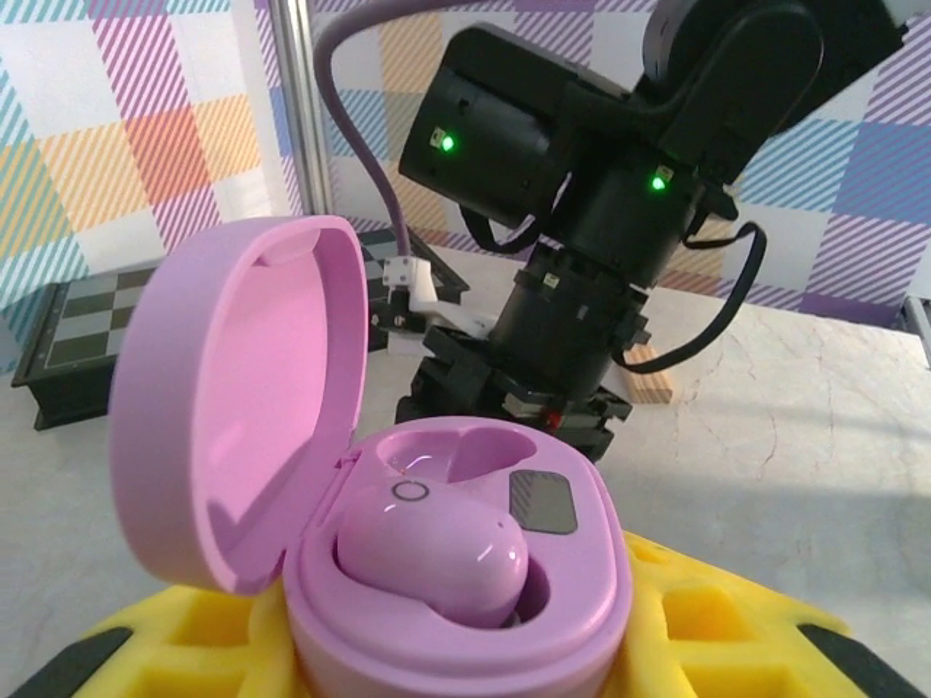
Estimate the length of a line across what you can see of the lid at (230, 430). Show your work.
True size ≈ 3.7 cm
Edge pixels: (209, 587), (259, 220)
Apparent size = √((259 - 209)² + (587 - 220)²) = 370 px
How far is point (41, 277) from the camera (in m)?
0.531
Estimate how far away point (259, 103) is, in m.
0.726
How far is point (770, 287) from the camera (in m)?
0.632
